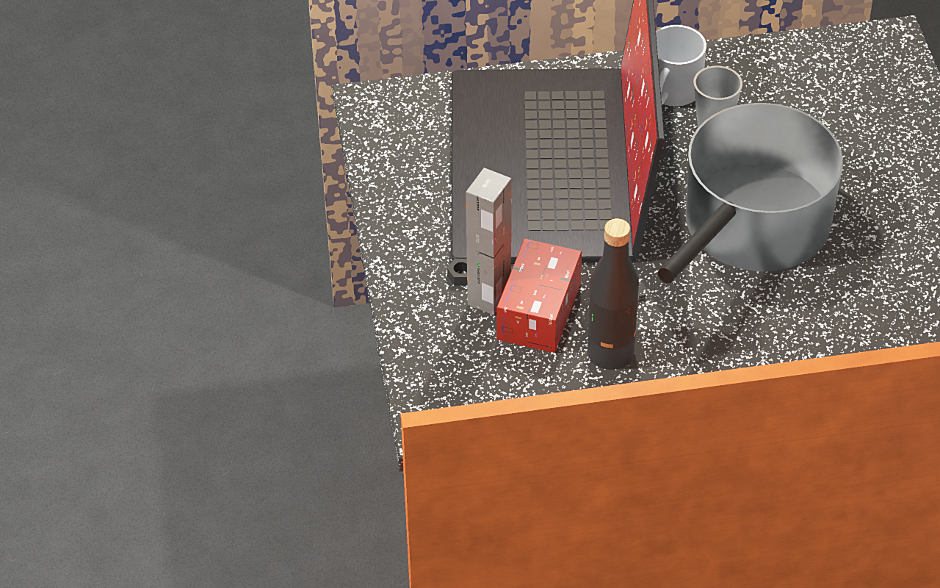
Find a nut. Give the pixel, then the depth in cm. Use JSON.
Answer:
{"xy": [457, 276], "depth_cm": 308.8}

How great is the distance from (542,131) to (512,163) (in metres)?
0.07

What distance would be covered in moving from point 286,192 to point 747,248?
1310mm

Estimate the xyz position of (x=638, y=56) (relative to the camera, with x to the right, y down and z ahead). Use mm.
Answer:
(224, -315, 3168)

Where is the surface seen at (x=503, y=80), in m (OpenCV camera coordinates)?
(0.047, -0.299, 3.337)

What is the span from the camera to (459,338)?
119.75 inches

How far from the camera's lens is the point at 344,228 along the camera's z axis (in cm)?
387.3

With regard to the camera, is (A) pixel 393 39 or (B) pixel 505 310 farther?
(A) pixel 393 39

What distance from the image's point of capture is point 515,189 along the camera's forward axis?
3.20 metres

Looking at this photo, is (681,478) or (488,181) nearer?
(681,478)

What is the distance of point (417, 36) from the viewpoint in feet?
11.76

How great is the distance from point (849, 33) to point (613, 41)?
0.41 metres

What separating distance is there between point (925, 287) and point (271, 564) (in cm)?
115.1

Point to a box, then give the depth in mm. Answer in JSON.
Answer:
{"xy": [488, 239], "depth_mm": 2962}

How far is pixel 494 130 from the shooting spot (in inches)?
128.80

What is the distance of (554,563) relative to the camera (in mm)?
2840

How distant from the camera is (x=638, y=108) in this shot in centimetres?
313.9

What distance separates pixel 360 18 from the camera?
11.613ft

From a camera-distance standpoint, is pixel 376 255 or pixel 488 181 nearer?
pixel 488 181
